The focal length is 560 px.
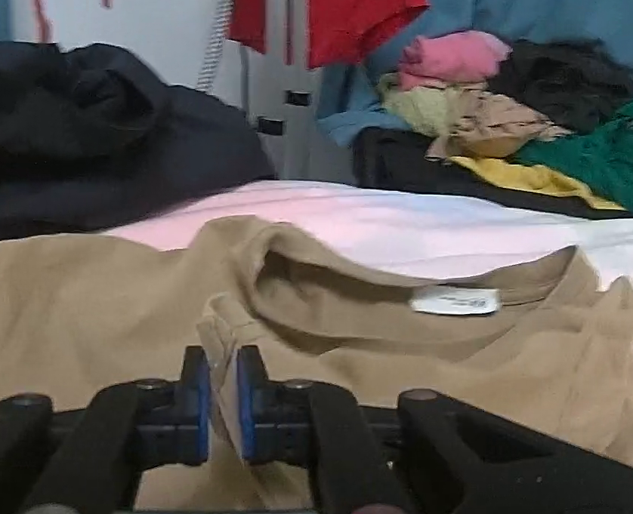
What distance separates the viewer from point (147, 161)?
383mm

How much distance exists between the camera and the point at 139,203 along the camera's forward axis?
37.2cm

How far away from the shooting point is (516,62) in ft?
3.757

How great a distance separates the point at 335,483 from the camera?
68 mm

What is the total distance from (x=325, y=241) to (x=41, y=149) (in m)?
0.195

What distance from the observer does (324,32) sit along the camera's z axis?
1028mm

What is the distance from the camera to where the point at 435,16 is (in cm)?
121.6

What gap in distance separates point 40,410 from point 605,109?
1.209 metres

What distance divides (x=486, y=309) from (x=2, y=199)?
30.2cm

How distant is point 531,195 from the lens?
0.958 metres

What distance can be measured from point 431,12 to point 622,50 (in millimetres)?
535

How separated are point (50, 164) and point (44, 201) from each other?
2.5cm

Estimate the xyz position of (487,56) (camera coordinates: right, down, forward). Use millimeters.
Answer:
(394, -435, 1163)

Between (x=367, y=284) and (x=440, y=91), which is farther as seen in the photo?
(x=440, y=91)

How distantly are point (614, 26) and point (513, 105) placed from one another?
19.65 inches

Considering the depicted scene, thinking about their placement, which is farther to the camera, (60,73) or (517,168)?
(517,168)

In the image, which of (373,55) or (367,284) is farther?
(373,55)

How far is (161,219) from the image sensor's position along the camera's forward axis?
0.380 m

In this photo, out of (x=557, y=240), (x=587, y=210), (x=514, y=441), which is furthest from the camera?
(x=587, y=210)

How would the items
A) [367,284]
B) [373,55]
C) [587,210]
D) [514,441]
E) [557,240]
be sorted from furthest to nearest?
[373,55] > [587,210] > [557,240] > [367,284] > [514,441]

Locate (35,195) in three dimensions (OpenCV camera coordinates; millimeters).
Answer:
(-180, -39, 330)

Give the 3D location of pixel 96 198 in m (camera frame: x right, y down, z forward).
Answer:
(-0.145, -0.039, 0.352)

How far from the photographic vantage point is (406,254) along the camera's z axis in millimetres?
371
